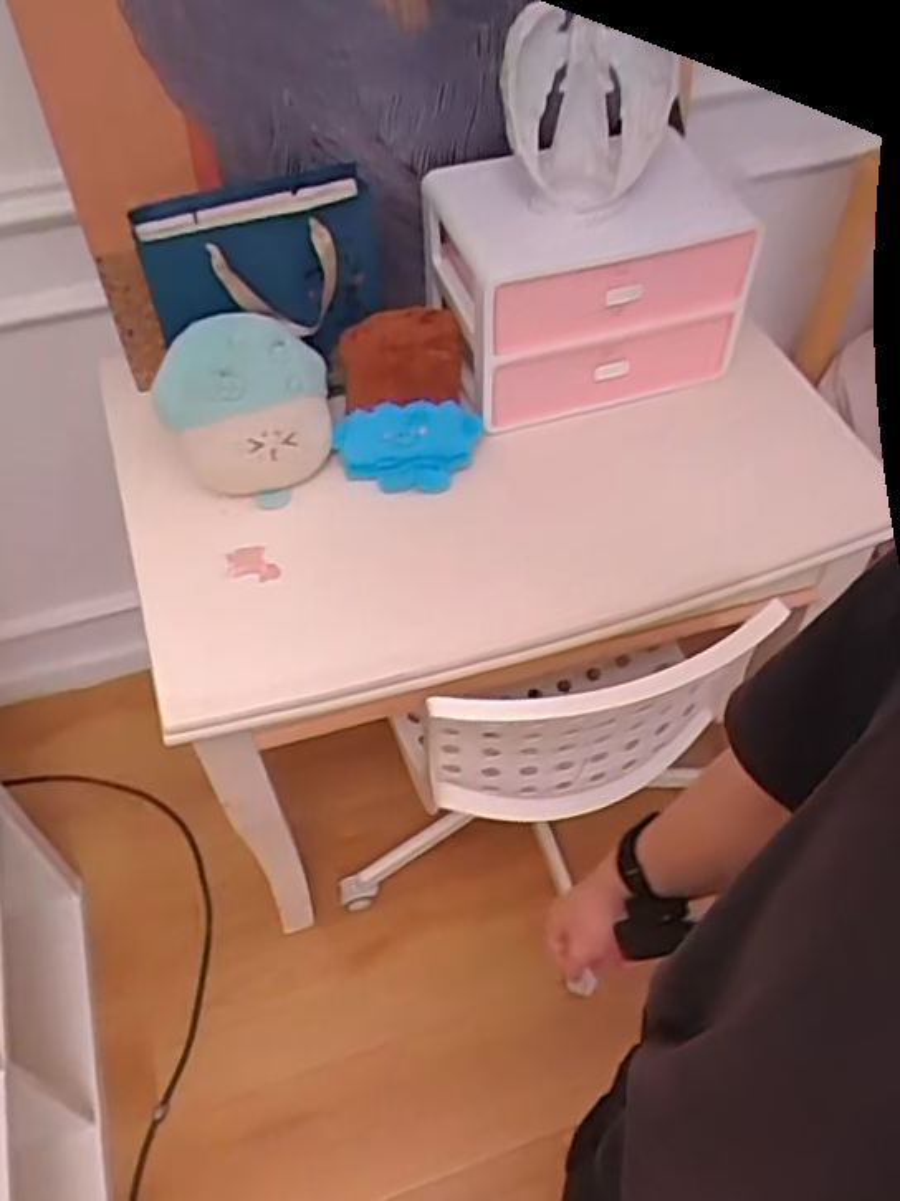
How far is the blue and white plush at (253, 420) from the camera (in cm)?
113.0
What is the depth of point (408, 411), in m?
1.121
